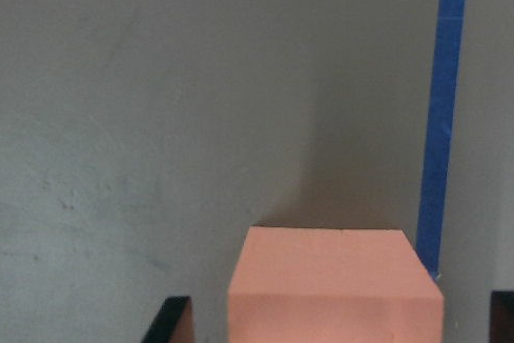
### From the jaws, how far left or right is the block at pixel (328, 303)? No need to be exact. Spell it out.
four millimetres left

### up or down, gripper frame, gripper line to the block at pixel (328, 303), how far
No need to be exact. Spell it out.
twelve millimetres up

